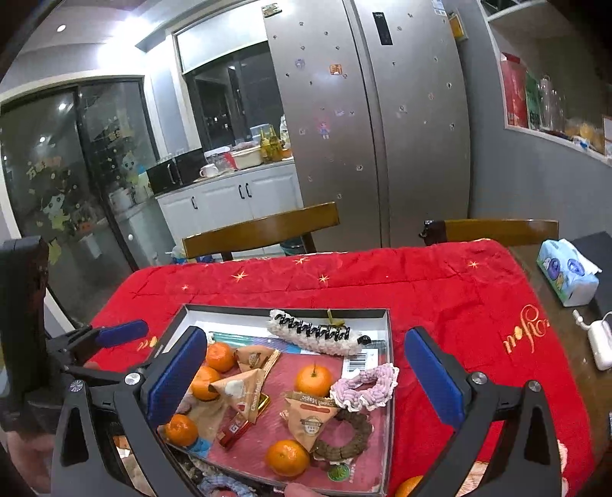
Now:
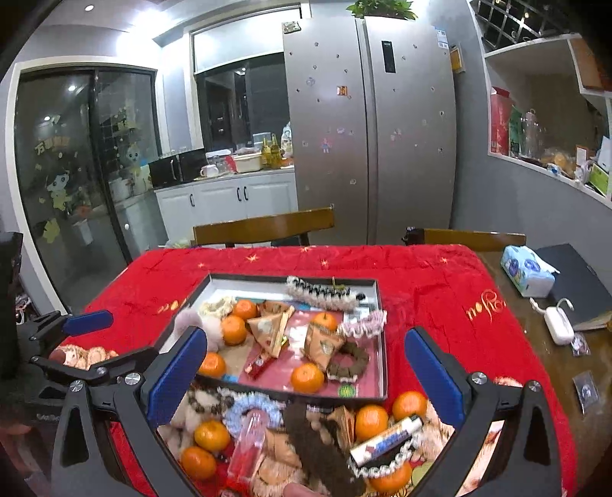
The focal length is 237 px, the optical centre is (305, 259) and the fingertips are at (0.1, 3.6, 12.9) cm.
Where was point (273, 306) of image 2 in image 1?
[249, 356]
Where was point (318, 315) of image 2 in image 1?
[305, 370]
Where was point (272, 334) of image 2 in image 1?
[245, 397]
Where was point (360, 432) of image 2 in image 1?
out of view
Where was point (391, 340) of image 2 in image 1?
[405, 395]
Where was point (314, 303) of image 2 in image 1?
[304, 345]
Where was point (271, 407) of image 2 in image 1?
[243, 490]
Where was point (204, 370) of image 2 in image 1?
[171, 434]
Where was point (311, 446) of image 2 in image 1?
out of view
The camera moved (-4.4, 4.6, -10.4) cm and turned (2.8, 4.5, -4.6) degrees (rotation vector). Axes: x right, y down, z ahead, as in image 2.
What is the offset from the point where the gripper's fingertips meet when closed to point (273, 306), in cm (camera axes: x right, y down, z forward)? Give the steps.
In image 1: (249, 356)
Lens distortion: too large to triangulate
Depth ≈ 33.7 cm
Right of the camera ≈ -4.6 cm
Down from the camera ≈ 6.9 cm
Offset = (right, down, depth) − fingertips = (-4.6, 6.9, 33.7) − (0.1, 3.6, 12.9) = (-4.7, 3.3, 20.8) cm
Between the fingers? no
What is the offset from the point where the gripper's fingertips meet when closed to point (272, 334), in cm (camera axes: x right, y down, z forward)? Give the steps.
In image 1: (245, 397)
Lens distortion: too large to triangulate
Depth ≈ 29.7 cm
Right of the camera ≈ -4.3 cm
Down from the camera ≈ 9.8 cm
Offset = (right, down, depth) − fingertips = (-4.3, 9.8, 29.7) − (0.1, 3.6, 12.9) = (-4.4, 6.2, 16.8) cm
Between the fingers? no
